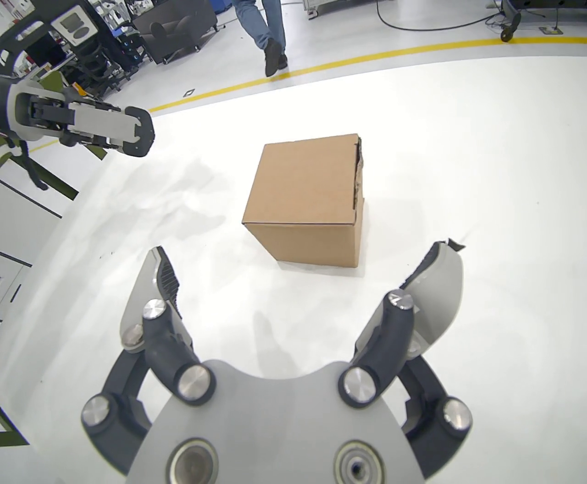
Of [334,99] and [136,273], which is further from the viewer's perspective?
[334,99]

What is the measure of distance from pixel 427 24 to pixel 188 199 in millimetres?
2347

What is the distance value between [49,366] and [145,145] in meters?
0.317

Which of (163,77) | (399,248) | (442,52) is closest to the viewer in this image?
(399,248)

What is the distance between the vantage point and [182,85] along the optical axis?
2.470m

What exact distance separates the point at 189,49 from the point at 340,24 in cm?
248.7

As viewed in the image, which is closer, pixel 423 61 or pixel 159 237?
pixel 159 237

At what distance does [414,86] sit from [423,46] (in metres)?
1.742

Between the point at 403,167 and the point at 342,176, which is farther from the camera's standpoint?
the point at 403,167

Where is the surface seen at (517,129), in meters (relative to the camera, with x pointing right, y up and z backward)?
(0.255, 0.115, -0.215)

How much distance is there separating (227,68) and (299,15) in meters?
1.142

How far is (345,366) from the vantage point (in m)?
0.062

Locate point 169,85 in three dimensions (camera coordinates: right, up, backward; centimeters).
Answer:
(-140.9, 184.2, -263.0)

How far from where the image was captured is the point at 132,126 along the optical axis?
0.591 ft

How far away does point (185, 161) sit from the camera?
0.376 meters

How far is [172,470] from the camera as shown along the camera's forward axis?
4.5cm

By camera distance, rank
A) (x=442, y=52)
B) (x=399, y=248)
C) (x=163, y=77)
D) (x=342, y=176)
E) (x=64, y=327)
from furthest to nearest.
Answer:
(x=163, y=77)
(x=442, y=52)
(x=64, y=327)
(x=399, y=248)
(x=342, y=176)

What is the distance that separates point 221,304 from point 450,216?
0.241 meters

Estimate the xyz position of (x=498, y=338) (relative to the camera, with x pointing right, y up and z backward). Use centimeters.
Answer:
(15.7, -7.5, -14.7)

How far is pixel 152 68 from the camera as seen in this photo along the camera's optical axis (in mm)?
3347

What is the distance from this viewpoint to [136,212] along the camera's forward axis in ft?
1.154

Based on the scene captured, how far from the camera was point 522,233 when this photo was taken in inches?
6.76

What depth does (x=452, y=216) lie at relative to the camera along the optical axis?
19.8cm
